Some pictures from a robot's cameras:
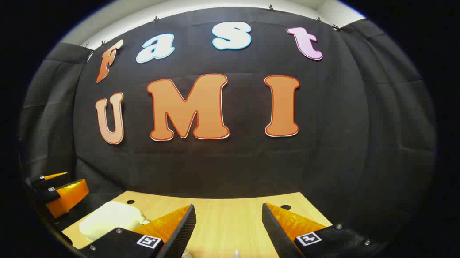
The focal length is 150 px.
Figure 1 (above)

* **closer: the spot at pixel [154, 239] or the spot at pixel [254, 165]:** spot at pixel [154, 239]
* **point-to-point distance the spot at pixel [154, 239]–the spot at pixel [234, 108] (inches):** 22
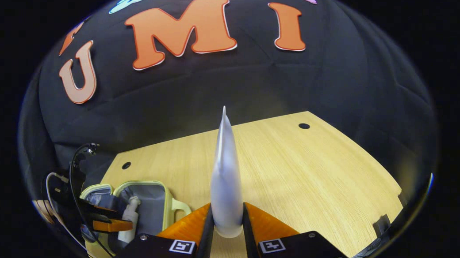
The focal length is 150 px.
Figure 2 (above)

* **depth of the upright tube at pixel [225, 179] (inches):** 4
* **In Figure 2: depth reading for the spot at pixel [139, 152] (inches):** 23
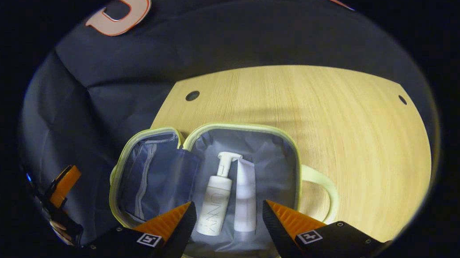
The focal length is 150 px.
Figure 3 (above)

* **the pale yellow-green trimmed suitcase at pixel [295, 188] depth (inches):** 7
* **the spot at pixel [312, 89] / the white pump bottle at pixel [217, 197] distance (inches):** 16
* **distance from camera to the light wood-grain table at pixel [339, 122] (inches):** 11
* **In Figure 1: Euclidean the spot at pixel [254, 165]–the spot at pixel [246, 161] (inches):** 2
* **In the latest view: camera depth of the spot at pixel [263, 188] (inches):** 9
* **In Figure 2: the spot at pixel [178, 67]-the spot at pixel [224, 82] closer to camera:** spot at pixel [178, 67]
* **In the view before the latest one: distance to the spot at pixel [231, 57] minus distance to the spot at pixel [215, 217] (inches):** 13
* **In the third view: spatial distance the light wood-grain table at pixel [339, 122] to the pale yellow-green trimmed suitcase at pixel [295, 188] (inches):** 9
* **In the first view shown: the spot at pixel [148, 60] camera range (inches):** 21
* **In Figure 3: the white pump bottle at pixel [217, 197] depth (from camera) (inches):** 8
